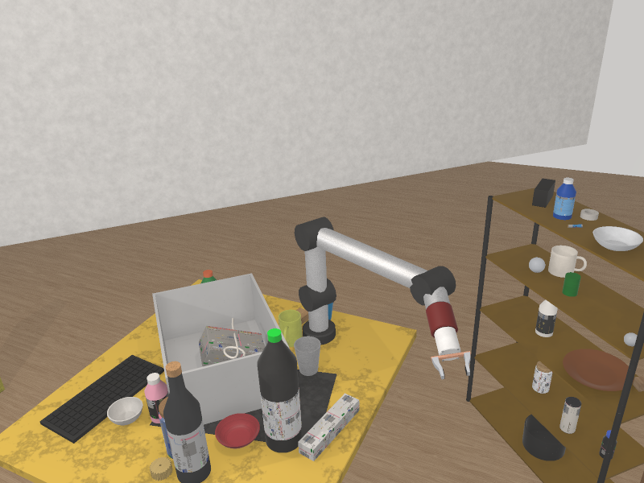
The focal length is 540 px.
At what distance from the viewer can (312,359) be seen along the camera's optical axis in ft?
4.827

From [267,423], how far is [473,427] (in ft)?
4.619

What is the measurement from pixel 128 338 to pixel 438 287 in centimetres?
98.2

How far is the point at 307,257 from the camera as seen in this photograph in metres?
1.525

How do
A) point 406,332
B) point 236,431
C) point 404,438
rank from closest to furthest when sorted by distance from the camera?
point 236,431 < point 406,332 < point 404,438

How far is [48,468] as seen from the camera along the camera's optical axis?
4.104 ft

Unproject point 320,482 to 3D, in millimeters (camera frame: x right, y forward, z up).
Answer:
(-3, 1189, -528)

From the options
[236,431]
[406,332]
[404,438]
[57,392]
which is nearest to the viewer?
[236,431]

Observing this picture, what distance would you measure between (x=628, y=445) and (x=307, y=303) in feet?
4.219

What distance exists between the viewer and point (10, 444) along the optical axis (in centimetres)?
131.8

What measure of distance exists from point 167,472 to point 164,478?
0.016m

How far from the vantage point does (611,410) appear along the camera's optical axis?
1.723 m

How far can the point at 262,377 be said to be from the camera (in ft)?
3.878

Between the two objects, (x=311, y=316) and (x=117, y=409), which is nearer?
(x=117, y=409)

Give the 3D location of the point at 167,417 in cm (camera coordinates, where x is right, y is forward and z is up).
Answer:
(-31.8, 111.8, -36.2)

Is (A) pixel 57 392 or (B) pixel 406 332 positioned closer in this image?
(A) pixel 57 392

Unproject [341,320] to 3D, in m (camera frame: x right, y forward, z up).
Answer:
(0.063, 1.733, -0.253)

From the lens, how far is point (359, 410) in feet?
4.527

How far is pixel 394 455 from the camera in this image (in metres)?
2.228

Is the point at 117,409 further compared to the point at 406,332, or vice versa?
the point at 406,332

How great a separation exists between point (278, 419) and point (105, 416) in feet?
1.592

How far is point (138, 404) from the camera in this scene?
139.6 cm

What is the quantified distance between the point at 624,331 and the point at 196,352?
131.2 centimetres
